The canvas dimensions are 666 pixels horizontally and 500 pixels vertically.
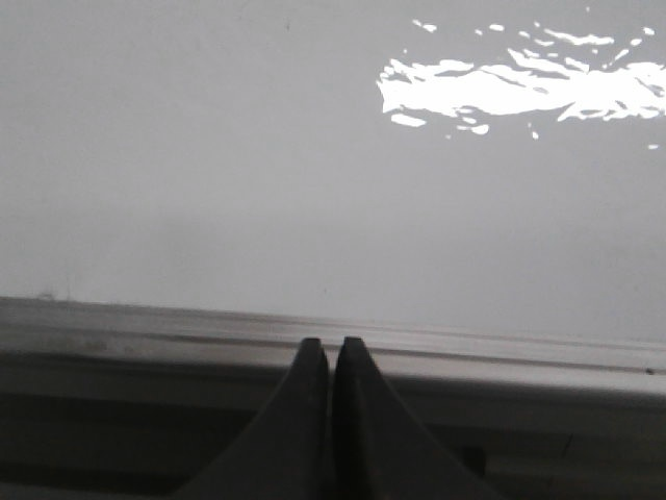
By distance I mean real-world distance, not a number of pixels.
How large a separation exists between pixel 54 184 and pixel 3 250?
3.1 cm

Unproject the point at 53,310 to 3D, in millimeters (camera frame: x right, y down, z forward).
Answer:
(-104, 30, 193)

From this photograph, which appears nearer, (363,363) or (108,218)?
(363,363)

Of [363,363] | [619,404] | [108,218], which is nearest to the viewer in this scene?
[363,363]

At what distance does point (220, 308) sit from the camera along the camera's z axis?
19.2 centimetres

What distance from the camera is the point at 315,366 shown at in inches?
3.83

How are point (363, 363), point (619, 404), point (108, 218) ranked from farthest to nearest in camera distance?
point (108, 218)
point (619, 404)
point (363, 363)

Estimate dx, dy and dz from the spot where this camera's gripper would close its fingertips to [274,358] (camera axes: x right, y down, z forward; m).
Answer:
(-0.021, 0.013, 0.065)

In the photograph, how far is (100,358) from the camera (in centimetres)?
18.4

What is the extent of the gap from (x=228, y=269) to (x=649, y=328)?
155 millimetres

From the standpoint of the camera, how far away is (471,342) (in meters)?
0.185

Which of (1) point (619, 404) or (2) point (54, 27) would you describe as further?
(2) point (54, 27)

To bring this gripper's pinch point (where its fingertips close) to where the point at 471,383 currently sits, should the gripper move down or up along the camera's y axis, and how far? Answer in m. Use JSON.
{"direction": "down", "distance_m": 0.020}

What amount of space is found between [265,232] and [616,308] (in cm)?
13.1

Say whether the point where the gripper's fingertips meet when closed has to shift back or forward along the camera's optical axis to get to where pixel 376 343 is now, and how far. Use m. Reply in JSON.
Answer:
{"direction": "forward", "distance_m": 0.069}

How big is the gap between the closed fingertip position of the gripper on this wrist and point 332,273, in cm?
7.8

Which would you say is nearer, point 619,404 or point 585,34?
point 619,404

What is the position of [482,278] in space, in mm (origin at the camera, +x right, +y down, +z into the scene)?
(55, 18, 190)

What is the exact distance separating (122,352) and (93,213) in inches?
2.18

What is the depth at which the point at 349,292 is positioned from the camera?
7.52 inches

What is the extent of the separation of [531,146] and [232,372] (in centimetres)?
13.9

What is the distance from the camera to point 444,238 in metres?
0.193

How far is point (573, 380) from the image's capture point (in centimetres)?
17.8

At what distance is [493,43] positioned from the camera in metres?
0.205

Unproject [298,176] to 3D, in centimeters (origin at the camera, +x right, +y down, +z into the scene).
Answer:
(-1.4, -2.1, 19.9)

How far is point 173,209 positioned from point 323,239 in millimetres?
59

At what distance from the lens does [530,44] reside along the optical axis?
204 millimetres
